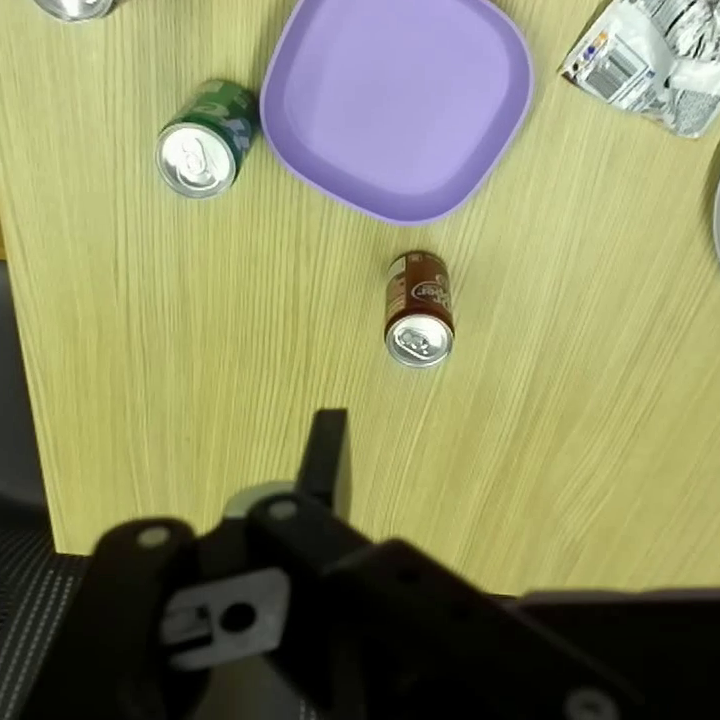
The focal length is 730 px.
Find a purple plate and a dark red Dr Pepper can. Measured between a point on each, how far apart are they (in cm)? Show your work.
Purple plate: at (398, 100), depth ~ 56.8 cm
Dark red Dr Pepper can: at (417, 301), depth ~ 58.3 cm
Gap across the image ~ 15.5 cm
Depth gap = 58.3 - 56.8 = 1.5 cm
Total distance = sqrt(gap across the image**2 + depth gap**2) = sqrt(15.5**2 + 1.5**2) = 15.6 cm
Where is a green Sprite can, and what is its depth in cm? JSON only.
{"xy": [204, 139], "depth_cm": 48.9}
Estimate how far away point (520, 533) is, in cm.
86.8
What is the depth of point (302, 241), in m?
0.644
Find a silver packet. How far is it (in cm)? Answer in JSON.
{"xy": [667, 61], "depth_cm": 52.3}
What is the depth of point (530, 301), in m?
0.677
